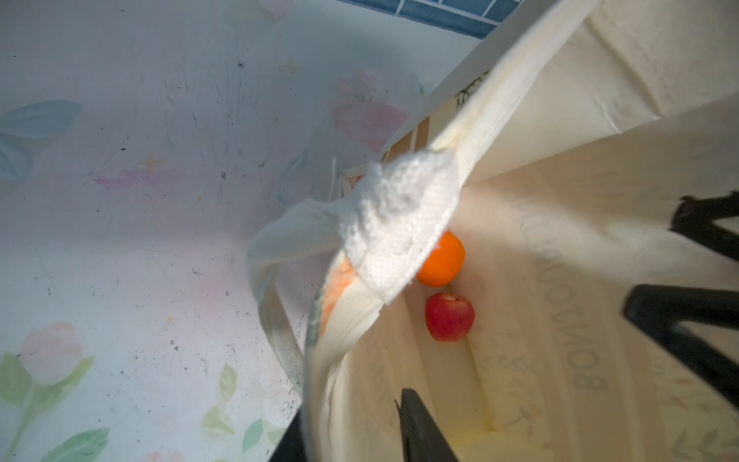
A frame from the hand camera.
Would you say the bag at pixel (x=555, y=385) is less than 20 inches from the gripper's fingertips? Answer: Yes
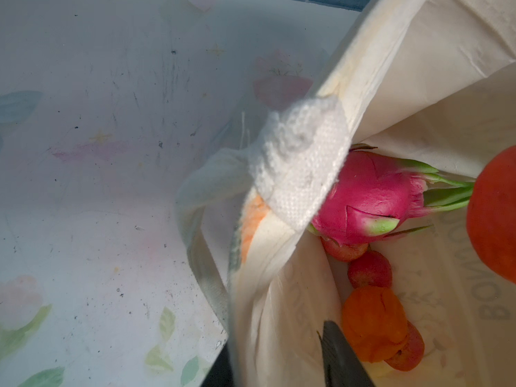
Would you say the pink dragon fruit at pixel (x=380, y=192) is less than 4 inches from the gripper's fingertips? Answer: No
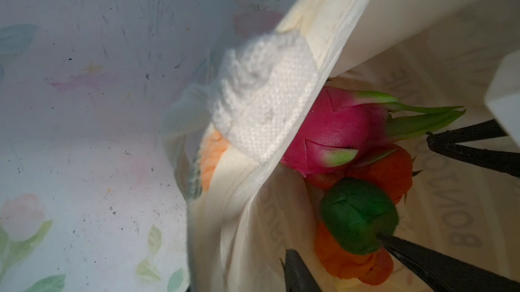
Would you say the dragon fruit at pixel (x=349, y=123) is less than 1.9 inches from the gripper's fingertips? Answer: No
